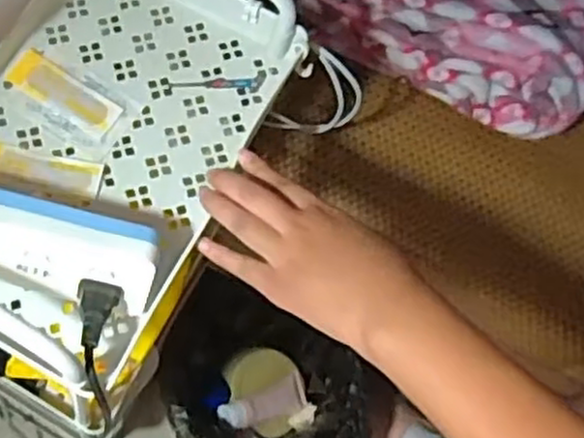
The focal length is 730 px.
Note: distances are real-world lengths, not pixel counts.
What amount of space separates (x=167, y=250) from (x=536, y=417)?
243mm

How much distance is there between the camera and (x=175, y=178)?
523 millimetres

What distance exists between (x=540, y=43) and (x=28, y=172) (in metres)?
0.513

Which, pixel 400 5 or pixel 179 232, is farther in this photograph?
pixel 400 5

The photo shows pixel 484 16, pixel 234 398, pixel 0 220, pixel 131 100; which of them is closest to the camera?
pixel 0 220

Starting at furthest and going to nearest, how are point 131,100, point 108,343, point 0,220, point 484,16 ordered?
point 484,16
point 131,100
point 108,343
point 0,220

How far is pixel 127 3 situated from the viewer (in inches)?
22.17

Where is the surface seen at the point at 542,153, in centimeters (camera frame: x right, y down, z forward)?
(26.1, -7.4, 85.1)

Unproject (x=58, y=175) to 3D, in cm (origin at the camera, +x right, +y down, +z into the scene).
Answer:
(-16.6, -3.1, 49.7)

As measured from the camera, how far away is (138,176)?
0.517 metres

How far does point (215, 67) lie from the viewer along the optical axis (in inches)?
22.07

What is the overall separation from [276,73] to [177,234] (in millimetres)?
154

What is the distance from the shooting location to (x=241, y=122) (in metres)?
0.551

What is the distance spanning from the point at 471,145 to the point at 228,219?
431 millimetres

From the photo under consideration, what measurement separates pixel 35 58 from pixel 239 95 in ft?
0.523

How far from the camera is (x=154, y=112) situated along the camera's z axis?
1.764ft

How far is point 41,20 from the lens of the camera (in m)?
0.542

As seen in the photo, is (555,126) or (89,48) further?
(555,126)

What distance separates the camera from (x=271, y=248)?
0.455 meters

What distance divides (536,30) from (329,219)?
1.336ft

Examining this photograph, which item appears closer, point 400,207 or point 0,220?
point 0,220

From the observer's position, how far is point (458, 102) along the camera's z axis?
2.689ft

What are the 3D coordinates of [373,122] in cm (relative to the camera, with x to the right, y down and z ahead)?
(8.3, -10.5, 80.6)
